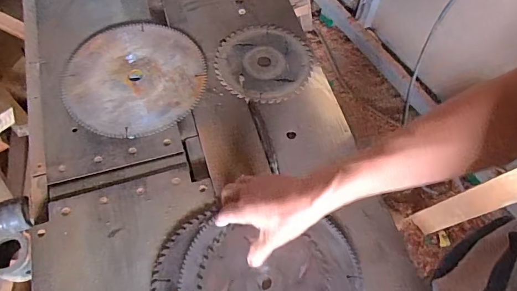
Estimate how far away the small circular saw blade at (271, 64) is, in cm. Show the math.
Edges: (214, 63), (316, 63)
Physical size ≈ 18.4 cm
Size in pixels = 316 − 214 = 102 px
Focal length ≈ 400 px
Distance from the camera = focal length × physical size / size in pixels = 400 × 18.4 / 102 = 72.2 cm
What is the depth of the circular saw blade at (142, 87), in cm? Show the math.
Edges: (61, 80), (207, 80)
Physical size ≈ 25.3 cm
Size in pixels = 207 − 61 = 146 px
Distance from the camera = focal length × physical size / size in pixels = 400 × 25.3 / 146 = 69.3 cm
